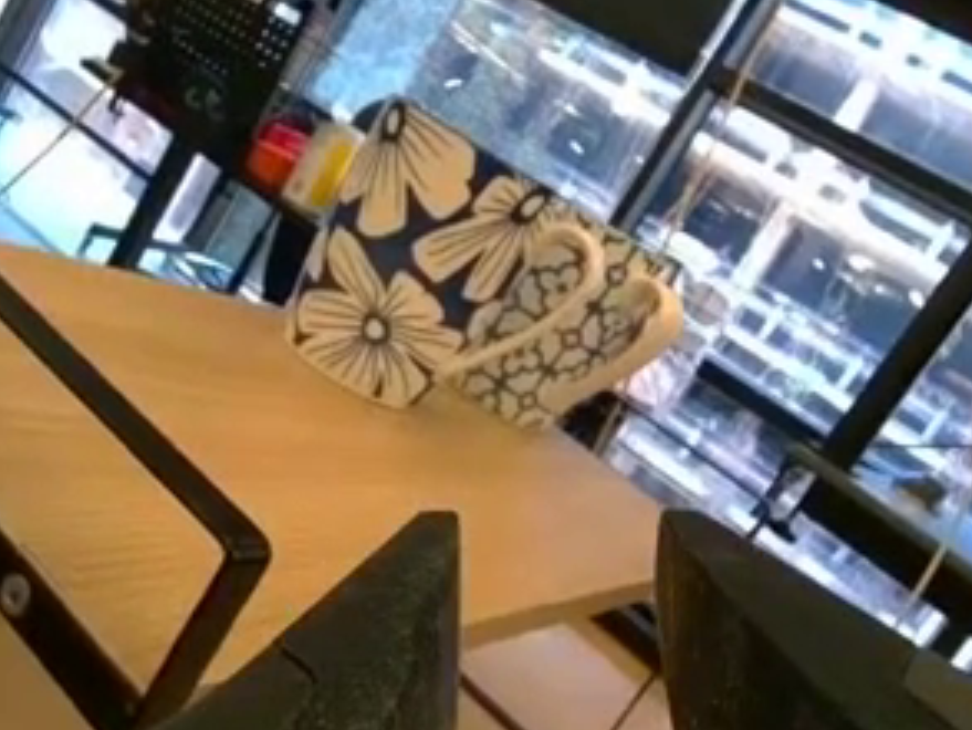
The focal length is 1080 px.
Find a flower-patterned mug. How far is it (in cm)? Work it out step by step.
Pixel: (432, 230)
Opposite edges: (373, 395), (509, 167)
Size in the image = √((509 - 373)² + (395 - 167)²) = 265 px
Actual size ≈ 10.4 cm
Distance from the camera = focal length × actual size / size in the image = 1080 × 10.4 / 265 = 42.4 cm
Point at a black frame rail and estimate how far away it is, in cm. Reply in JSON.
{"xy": [124, 705], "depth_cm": 18.4}
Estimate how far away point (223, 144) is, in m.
2.52
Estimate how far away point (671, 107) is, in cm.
346.5
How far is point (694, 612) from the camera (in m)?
0.09
